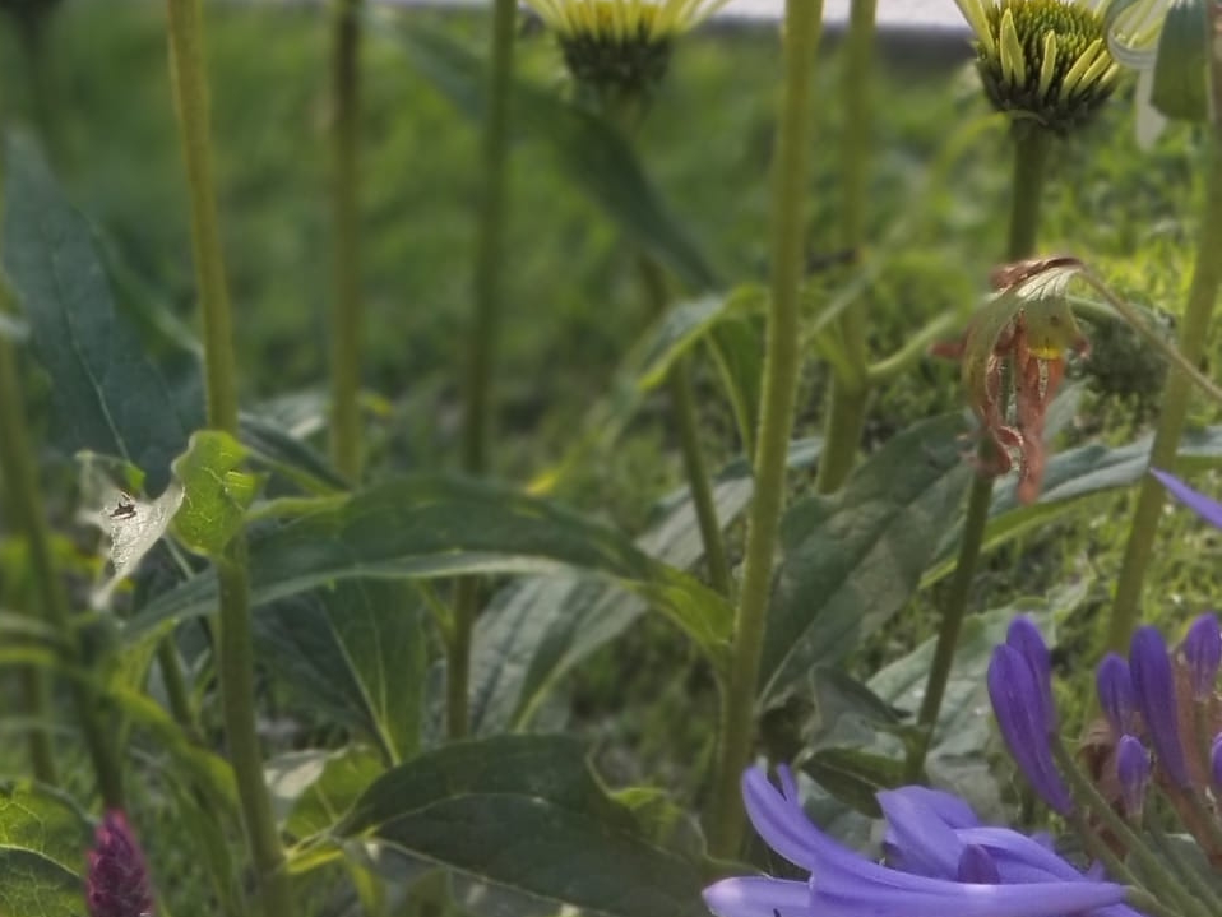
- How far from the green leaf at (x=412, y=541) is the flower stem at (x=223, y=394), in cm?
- 4.5 centimeters.
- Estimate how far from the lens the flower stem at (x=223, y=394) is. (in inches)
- 32.3 inches.
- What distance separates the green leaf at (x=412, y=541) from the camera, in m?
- 0.844 meters.
